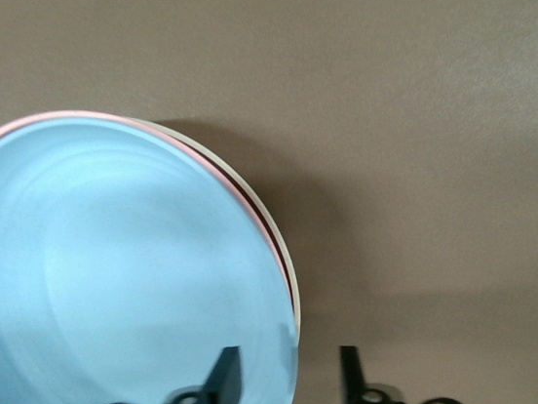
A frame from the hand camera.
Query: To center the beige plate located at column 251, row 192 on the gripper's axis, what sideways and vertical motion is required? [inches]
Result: The gripper should go 0.7 inches to the left and 2.9 inches up.
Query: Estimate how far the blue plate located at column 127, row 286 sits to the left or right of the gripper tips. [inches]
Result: It's 3.7 inches to the left.
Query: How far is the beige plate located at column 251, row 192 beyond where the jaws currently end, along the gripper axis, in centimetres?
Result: About 1.6 centimetres.
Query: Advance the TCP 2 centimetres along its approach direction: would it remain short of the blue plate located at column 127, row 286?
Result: yep
